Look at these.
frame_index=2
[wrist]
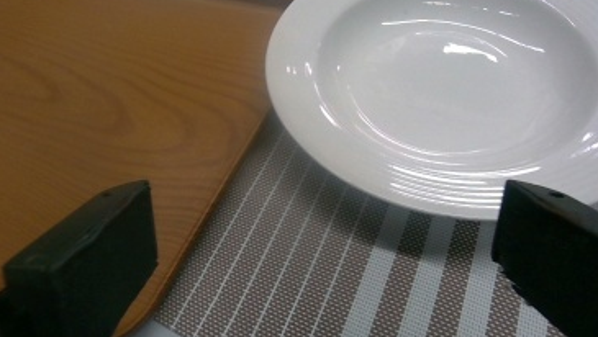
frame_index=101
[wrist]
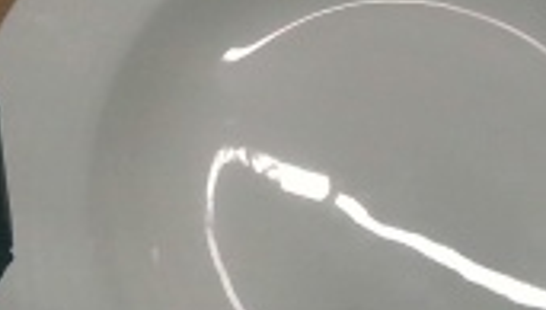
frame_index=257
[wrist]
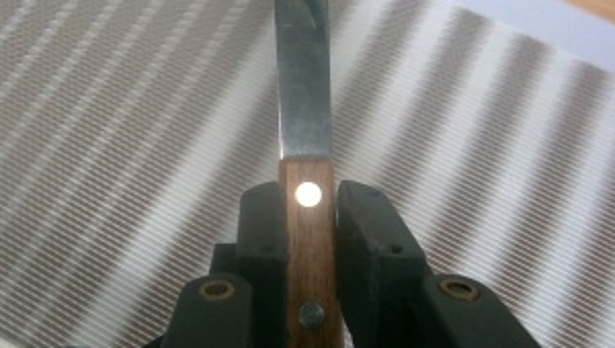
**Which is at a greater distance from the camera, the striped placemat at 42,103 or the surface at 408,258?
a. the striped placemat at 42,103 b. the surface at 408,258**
a.

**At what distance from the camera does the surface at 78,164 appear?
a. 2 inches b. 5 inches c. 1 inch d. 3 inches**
b.

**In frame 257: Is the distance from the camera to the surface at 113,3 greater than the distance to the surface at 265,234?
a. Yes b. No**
a.

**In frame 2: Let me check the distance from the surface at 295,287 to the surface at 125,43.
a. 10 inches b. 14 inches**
a.

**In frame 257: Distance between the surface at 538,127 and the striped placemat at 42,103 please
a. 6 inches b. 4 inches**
a.

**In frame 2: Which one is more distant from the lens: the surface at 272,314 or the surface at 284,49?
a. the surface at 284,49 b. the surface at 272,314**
a.

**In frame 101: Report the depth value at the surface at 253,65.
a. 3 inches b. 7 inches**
b.

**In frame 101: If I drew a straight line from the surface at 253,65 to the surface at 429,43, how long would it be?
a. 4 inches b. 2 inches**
b.

